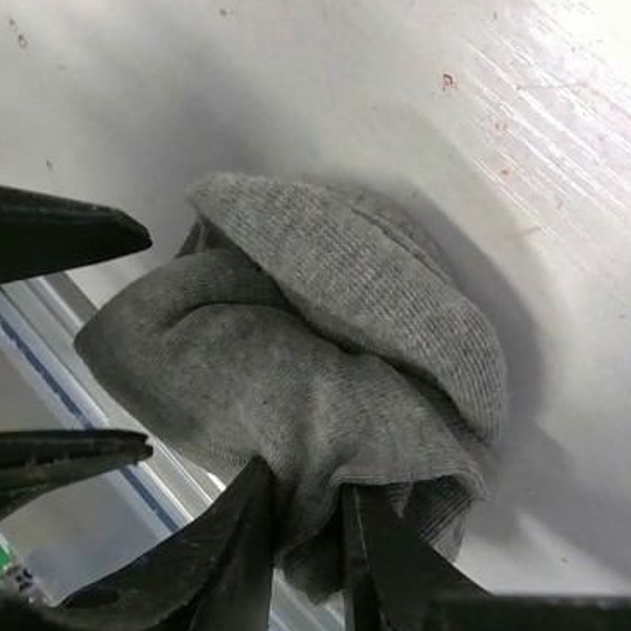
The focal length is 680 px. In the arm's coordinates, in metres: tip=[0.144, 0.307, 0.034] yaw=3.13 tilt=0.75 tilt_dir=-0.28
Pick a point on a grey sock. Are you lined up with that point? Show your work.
Grey sock: pixel (308, 337)
Going straight down, the gripper lands at: (384, 414)
Error right in the image ≈ -0.007 m
Error up in the image ≈ 0.029 m
Image right, in the arm's axes = (cos(yaw), sin(yaw)) = (cos(3.13), sin(3.13)) = (-1.000, 0.012)
Image up, in the arm's axes = (-sin(yaw), cos(yaw)) = (-0.012, -1.000)
Move = error right × image right + error up × image up = -0.007 × (-1.000, 0.012) + 0.029 × (-0.012, -1.000) = (0.007, -0.029) m
Target = tip + move = (0.144, 0.307) + (0.007, -0.029) = (0.151, 0.278) m
Length of the move = √(0.007² + (-0.029)²) = 0.030 m
Lined up (within 0.02 m)? 0.030 ≥ 0.02, so no
